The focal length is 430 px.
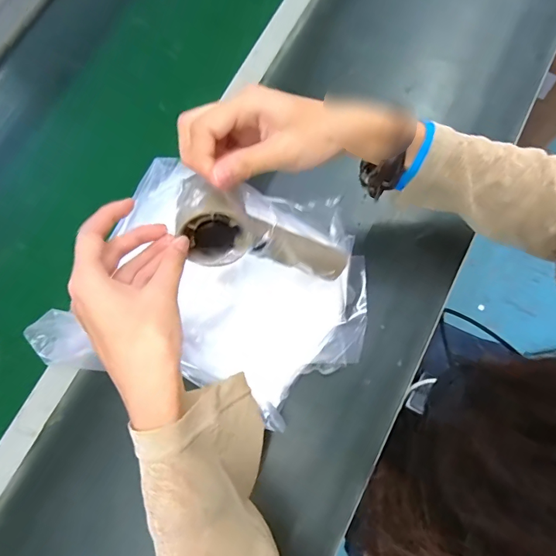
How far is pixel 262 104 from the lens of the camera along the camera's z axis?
287mm

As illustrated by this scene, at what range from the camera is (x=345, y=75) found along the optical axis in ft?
1.69

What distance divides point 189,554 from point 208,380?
0.463 ft

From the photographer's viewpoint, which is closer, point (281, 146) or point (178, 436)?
point (178, 436)

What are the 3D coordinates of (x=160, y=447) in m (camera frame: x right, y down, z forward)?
(-0.071, 0.102, 0.256)

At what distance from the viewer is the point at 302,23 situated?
521 mm

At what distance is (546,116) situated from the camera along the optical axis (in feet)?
3.68

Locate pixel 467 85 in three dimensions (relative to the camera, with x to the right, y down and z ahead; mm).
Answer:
(230, -233, 516)

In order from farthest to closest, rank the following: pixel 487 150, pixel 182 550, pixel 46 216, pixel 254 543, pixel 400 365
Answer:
pixel 46 216, pixel 400 365, pixel 487 150, pixel 254 543, pixel 182 550

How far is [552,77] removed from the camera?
1013 mm

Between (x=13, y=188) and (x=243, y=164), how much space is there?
0.36 m

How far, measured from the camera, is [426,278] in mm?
466

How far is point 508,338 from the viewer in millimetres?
1144

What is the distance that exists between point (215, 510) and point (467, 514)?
0.16 metres

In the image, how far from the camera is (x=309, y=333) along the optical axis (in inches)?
17.43

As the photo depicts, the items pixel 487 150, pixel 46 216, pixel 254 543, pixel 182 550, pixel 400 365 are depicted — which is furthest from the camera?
pixel 46 216

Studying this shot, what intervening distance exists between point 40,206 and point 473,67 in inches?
21.61

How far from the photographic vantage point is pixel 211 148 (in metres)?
0.29

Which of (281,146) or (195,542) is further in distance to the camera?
(281,146)

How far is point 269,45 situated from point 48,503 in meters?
0.56

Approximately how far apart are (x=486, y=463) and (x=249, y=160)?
0.26m

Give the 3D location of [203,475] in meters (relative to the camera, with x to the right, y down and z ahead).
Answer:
(-0.049, 0.130, 0.280)

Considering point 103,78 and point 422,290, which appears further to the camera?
point 103,78
